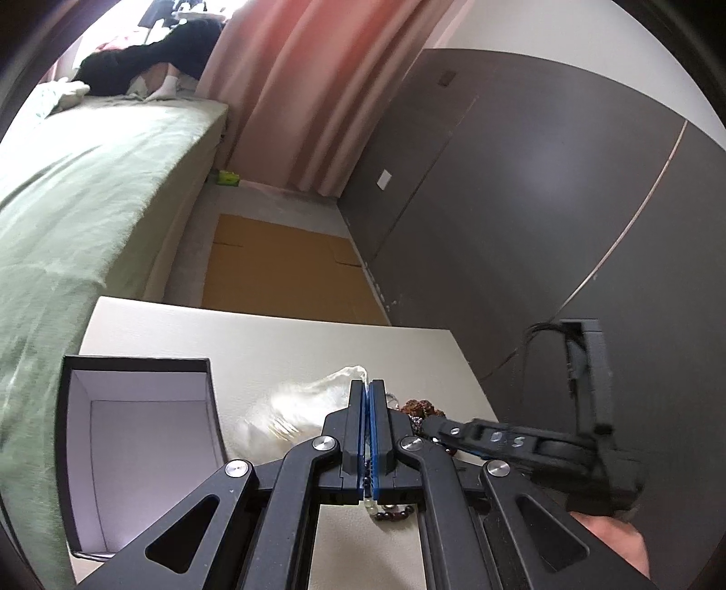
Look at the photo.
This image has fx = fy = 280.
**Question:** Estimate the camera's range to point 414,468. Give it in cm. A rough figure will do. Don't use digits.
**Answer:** Seven centimetres

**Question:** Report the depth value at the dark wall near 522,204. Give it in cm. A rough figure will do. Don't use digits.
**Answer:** Sixty-three centimetres

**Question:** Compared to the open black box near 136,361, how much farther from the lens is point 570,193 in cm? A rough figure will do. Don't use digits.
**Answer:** Thirty-eight centimetres

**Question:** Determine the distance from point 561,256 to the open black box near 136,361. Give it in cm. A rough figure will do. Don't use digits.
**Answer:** Seventy-four centimetres

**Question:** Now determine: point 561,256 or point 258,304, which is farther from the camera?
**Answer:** Point 258,304

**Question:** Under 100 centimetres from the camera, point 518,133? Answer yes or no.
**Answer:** Yes

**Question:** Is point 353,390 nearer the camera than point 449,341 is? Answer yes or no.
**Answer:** Yes

